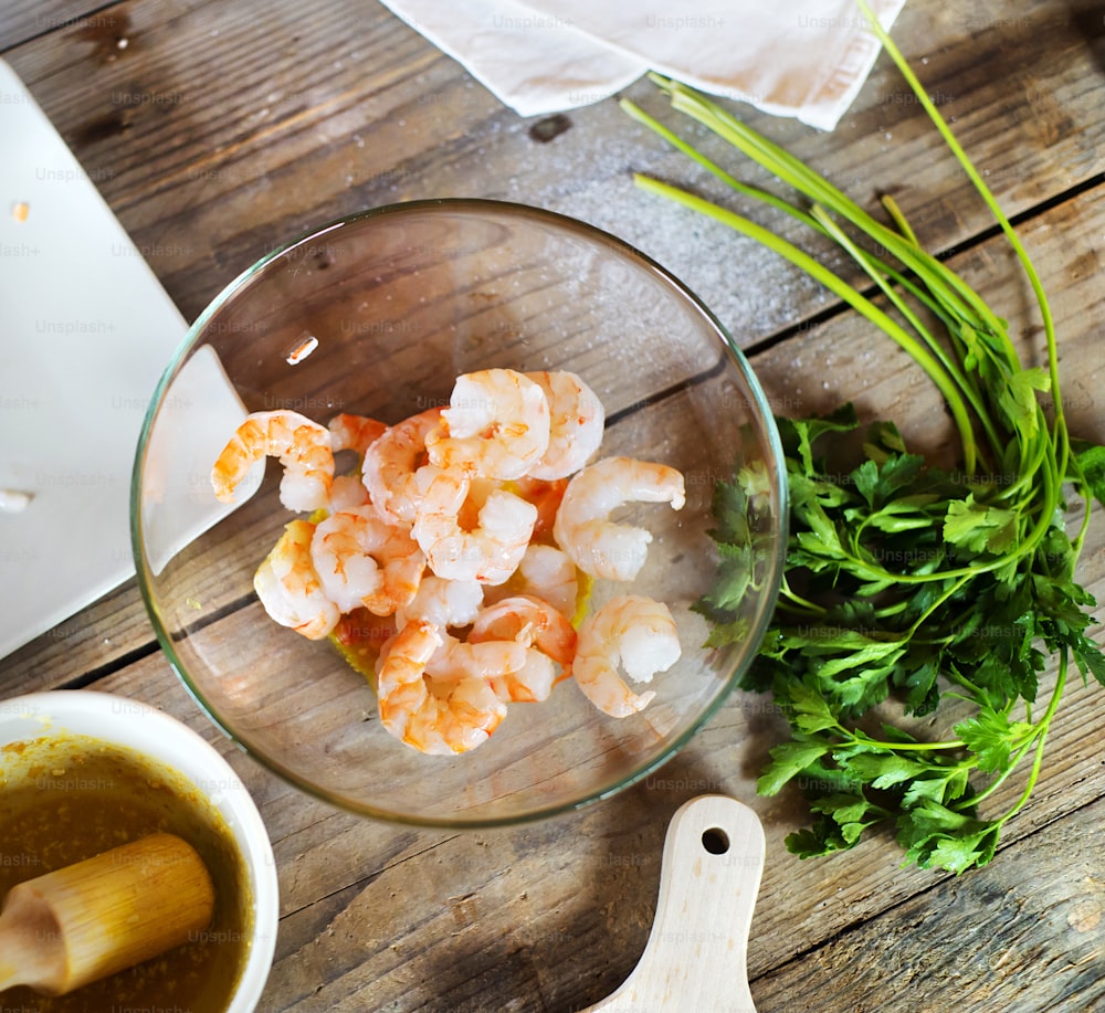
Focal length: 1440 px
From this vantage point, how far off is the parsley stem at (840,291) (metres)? 0.545 meters
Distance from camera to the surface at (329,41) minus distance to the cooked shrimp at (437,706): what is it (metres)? 0.093 meters
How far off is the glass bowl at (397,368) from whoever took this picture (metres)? 0.541 meters
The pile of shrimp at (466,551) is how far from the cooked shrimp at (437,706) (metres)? 0.051 meters
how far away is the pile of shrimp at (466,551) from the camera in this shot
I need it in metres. 0.474 meters
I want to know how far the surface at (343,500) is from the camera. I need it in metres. 0.503 meters
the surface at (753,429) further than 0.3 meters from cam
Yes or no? yes
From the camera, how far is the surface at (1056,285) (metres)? 0.565 meters
